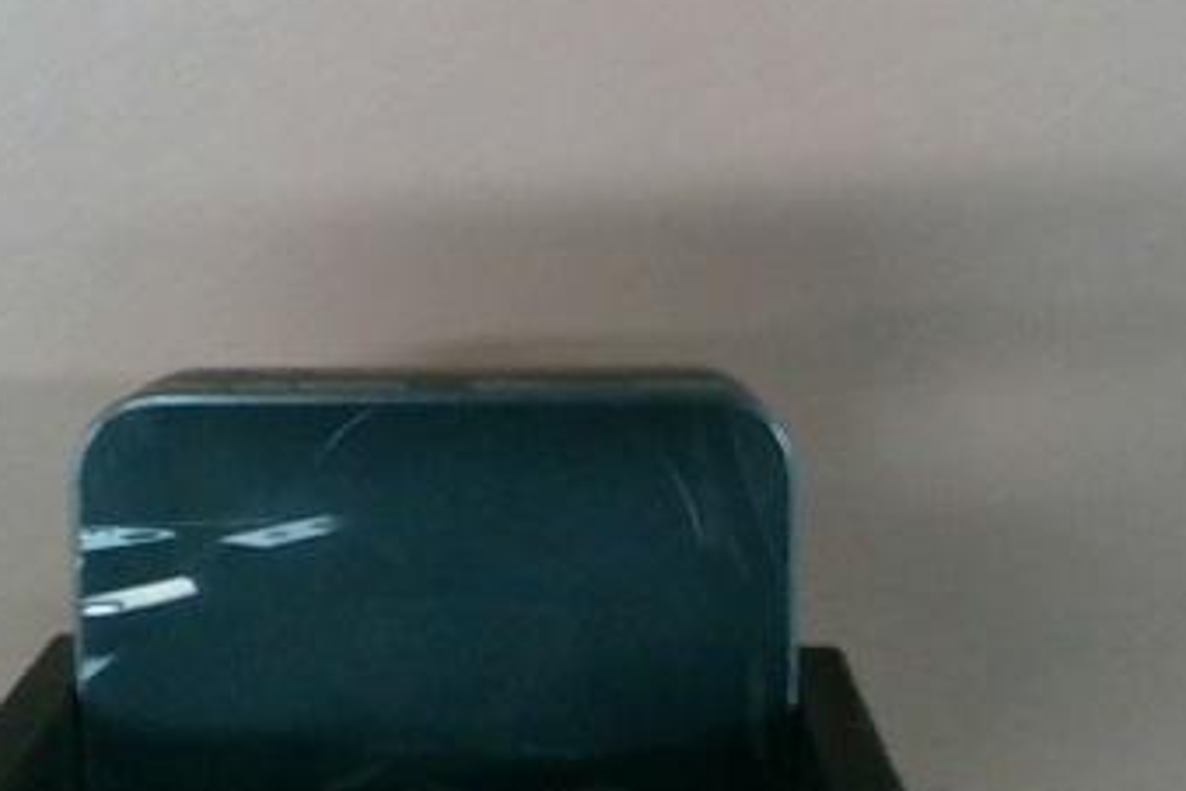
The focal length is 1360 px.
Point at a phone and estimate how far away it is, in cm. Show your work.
Pixel: (442, 638)
Edge pixels: (82, 705), (788, 705)
Size in pixels = 788 − 82 = 706 px
Physical size ≈ 6.9 cm
Depth = focal length × physical size / size in pixels = 1360 × 6.9 / 706 = 13.3 cm
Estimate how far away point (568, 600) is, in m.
0.133
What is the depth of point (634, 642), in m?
0.133
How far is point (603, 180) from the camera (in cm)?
20.8
